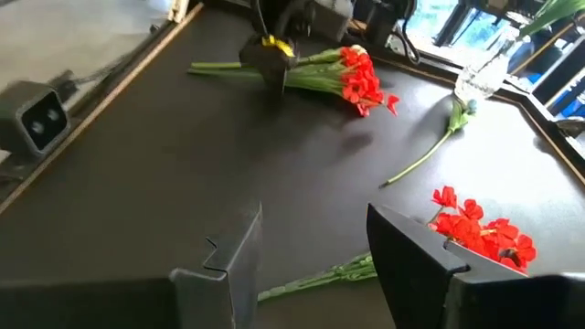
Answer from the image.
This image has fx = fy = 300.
Prompt: Would pushing the red flower located at x=445, y=199 toward the gripper mean moving it leftward in the camera's view?
Response: Yes.

Prompt: If the camera swivels sideways, in which direction, right or left, does the red flower located at x=445, y=199 get centred before it is lost?
Response: Right.

